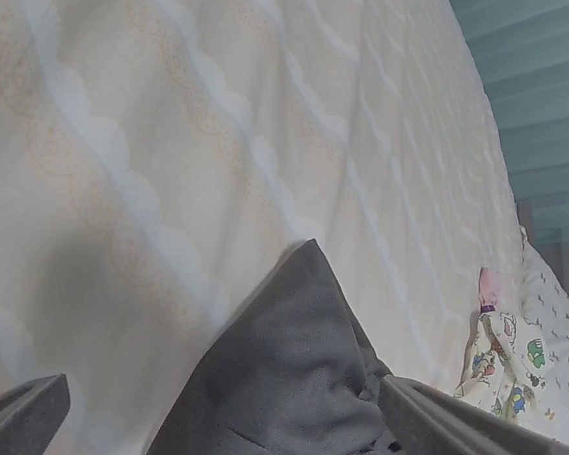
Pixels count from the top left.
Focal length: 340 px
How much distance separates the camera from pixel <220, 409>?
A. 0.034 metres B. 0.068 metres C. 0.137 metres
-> C
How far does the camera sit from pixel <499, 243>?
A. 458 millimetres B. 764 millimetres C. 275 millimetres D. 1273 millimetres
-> B
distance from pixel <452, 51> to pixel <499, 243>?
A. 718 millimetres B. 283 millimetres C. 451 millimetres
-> C
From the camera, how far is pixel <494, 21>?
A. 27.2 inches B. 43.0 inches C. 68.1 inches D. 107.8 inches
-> B
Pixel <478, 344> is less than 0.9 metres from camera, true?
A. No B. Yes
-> B
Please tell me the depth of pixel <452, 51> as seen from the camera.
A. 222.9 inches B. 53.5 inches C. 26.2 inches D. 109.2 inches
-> C
